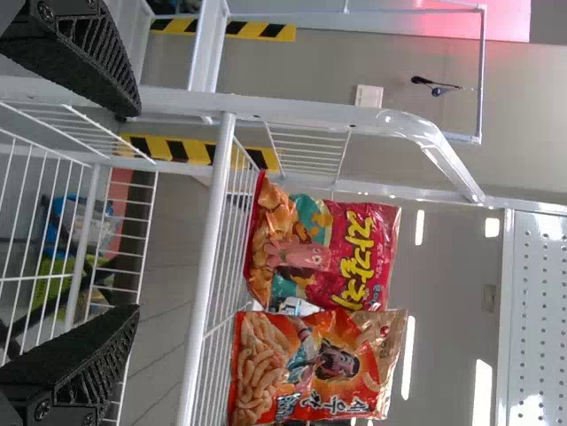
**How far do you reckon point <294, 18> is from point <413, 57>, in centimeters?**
59.1 cm

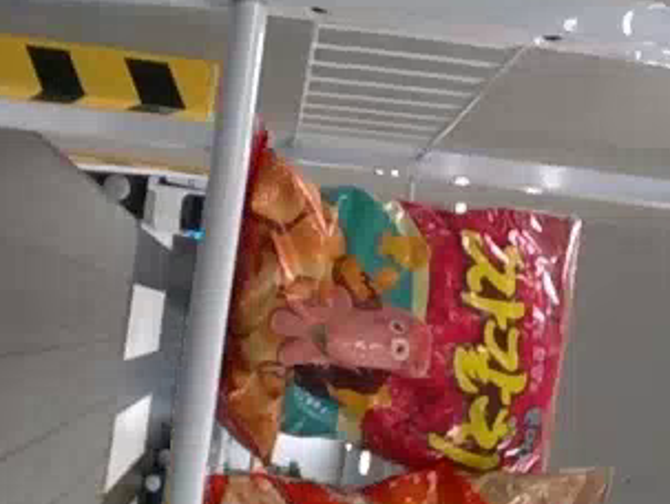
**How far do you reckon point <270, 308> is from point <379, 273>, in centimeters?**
7.3 cm

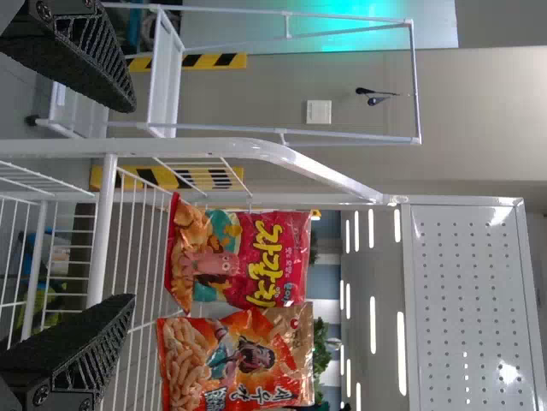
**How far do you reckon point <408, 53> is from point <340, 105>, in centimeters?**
43.6 cm

